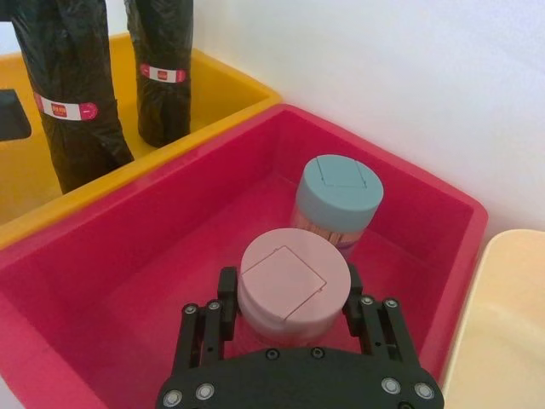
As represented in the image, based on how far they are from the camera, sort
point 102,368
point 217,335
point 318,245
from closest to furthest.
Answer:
1. point 217,335
2. point 318,245
3. point 102,368

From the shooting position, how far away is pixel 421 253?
262mm

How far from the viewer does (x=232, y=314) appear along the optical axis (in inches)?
5.42

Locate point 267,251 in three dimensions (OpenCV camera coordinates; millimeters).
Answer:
(-3, 20, 143)

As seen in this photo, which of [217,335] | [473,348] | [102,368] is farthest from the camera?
[473,348]

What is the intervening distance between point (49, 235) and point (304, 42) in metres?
0.220

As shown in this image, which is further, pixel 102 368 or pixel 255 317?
pixel 102 368

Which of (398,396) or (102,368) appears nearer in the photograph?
(398,396)

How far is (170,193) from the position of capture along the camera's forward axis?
0.207m

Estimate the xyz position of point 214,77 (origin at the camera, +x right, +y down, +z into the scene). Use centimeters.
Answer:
(-5.6, -11.9, 31.4)

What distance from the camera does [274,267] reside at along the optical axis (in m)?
0.139

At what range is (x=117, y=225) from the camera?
0.182 meters

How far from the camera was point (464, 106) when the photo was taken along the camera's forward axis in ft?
0.712

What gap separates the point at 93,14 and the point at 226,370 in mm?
175

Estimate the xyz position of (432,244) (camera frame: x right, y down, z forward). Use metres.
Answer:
(0.120, 0.031, 0.253)

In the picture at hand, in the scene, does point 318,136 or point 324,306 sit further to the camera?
point 318,136

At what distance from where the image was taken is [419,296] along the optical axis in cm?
21.7

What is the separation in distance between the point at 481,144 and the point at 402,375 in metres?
0.183

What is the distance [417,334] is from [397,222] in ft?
0.375

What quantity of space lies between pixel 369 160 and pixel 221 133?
110 mm

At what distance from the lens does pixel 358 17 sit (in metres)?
0.231

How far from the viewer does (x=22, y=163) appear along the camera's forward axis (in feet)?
0.871
